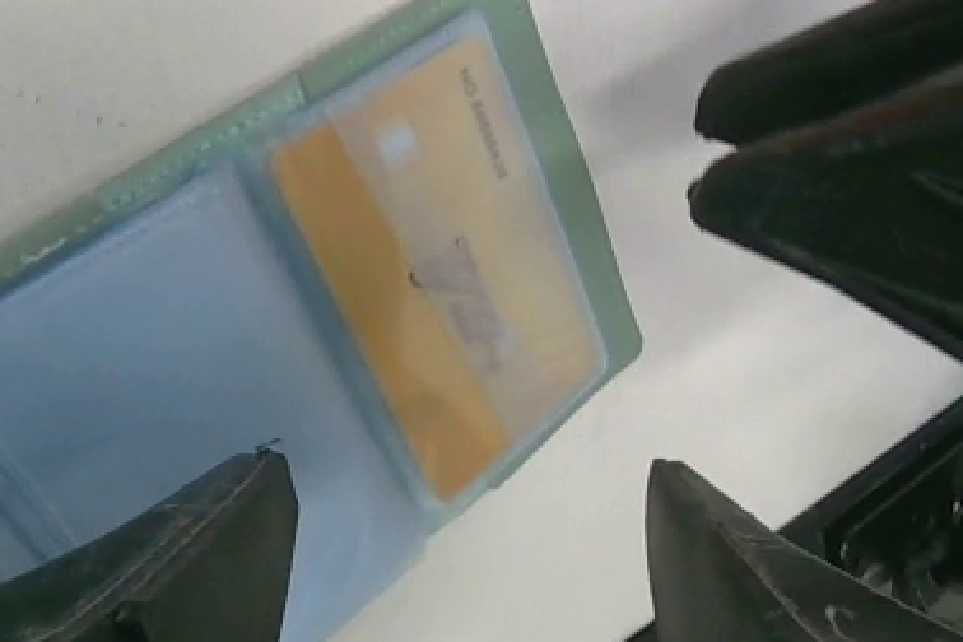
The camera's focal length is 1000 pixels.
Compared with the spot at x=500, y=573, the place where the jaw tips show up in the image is higher.
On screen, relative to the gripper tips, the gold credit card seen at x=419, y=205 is higher.
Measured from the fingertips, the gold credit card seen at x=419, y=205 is 7 cm away.
